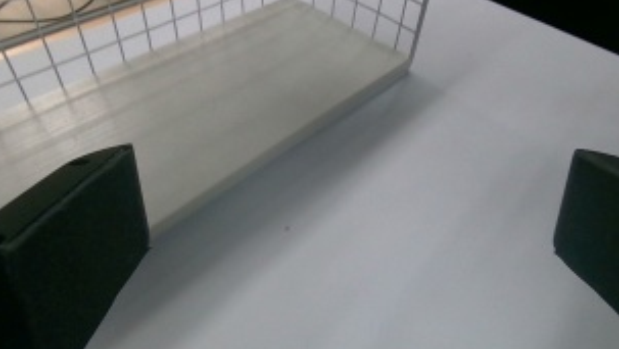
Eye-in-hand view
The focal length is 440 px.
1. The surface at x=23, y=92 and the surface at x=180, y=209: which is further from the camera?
The surface at x=23, y=92.
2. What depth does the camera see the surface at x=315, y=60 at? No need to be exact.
0.38 m.
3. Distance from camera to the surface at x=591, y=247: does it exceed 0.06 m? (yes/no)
Yes.
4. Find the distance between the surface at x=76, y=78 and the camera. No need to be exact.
0.34 m.
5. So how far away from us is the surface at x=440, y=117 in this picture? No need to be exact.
0.36 m.
